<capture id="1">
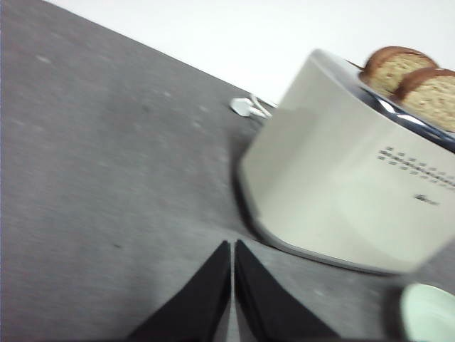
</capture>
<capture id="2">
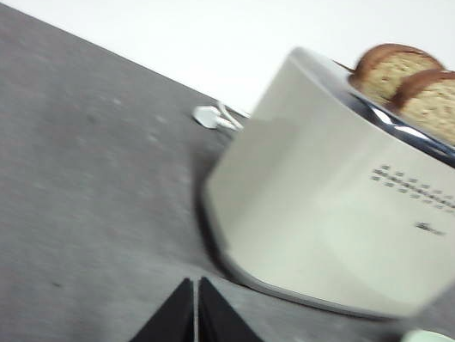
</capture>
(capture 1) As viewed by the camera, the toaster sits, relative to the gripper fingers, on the right.
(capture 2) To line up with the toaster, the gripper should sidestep right.
